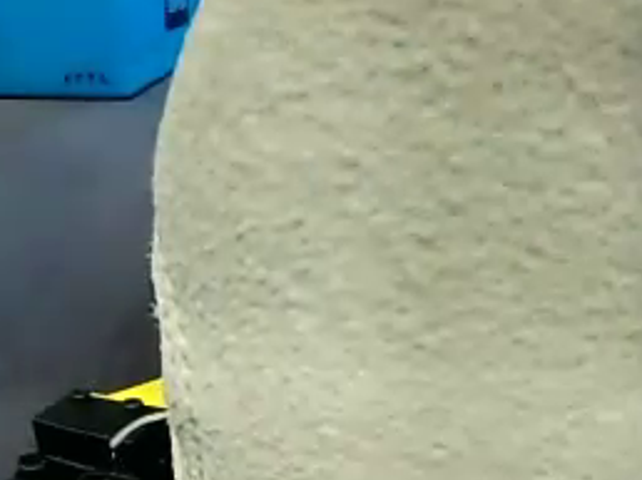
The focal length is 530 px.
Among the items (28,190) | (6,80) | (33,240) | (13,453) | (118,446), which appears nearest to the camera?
(118,446)

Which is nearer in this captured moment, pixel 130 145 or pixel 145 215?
pixel 145 215

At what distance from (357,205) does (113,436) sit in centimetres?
5.6

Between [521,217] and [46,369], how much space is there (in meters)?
0.162

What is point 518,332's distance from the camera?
42 mm

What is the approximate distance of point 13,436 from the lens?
128 mm

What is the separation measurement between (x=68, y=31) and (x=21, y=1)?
0.061 metres

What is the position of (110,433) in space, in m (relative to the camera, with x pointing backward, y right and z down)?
(-0.072, -0.033, 0.030)

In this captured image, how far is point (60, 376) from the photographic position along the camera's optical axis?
0.496 feet

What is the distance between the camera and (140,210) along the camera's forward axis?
0.809ft

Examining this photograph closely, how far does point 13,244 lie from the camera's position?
0.216 metres

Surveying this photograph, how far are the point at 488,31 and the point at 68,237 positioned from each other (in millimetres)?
228

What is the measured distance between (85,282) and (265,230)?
174mm

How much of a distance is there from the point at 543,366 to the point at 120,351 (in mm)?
151

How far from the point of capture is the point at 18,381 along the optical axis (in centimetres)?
14.7

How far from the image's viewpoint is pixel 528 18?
3.6 cm

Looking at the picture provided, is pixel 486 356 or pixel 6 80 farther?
pixel 6 80

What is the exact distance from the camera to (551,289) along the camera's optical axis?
0.040m

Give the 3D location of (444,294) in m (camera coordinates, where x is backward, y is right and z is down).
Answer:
(-0.043, 0.010, 0.005)

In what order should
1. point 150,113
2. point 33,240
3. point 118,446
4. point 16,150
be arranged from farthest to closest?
1. point 150,113
2. point 16,150
3. point 33,240
4. point 118,446

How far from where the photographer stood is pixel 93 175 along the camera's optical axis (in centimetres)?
28.1

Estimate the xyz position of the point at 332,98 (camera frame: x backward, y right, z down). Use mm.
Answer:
(-43, 1, -12)

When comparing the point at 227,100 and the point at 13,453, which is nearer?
the point at 227,100
